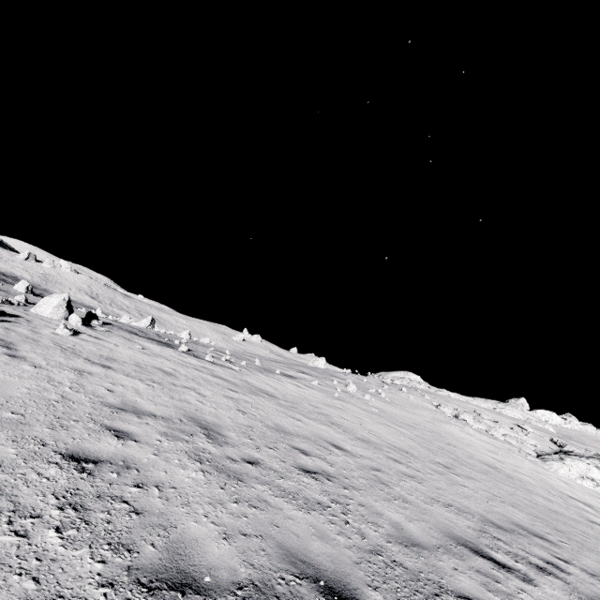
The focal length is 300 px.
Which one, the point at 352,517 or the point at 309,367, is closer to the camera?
the point at 352,517

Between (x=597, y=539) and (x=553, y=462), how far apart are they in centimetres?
1096

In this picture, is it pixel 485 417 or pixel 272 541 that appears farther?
pixel 485 417

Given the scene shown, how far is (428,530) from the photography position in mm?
5789

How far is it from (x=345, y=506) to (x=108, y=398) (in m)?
5.15

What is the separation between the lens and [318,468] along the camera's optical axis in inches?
264

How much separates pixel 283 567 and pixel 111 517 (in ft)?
6.35

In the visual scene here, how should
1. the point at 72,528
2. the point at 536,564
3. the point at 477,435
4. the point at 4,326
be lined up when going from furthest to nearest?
the point at 477,435, the point at 4,326, the point at 536,564, the point at 72,528

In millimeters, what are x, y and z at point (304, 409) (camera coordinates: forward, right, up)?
(11883, 167, -4326)

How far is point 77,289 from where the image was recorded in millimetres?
64812

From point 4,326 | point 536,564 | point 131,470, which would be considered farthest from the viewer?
point 4,326

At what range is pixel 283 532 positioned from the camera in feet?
13.0

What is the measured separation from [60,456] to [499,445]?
23791 millimetres

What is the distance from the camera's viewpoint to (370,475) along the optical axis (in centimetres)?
752

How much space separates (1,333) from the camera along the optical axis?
806 centimetres

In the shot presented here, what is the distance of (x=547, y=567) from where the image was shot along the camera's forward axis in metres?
6.18

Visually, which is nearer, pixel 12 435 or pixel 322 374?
pixel 12 435

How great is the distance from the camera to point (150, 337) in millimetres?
16391

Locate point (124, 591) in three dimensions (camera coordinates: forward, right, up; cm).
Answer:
(244, -143, -237)

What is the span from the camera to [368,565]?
399 centimetres

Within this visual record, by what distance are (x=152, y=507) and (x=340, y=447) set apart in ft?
21.2

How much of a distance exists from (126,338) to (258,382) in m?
6.24

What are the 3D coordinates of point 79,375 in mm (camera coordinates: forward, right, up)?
(6934, -5103, -1744)
